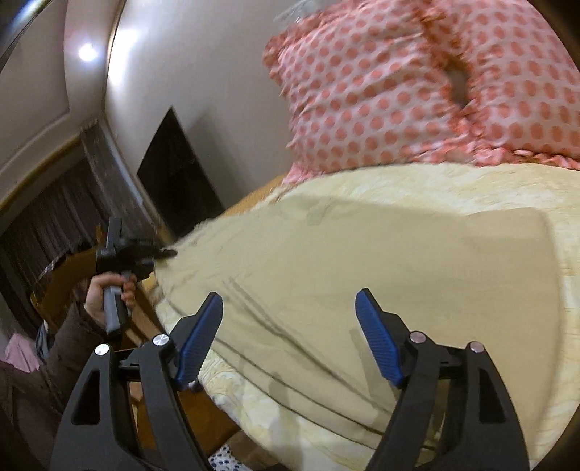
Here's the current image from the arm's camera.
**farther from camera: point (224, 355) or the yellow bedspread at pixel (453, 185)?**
yellow bedspread at pixel (453, 185)

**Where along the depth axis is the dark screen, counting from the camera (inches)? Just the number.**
41.0

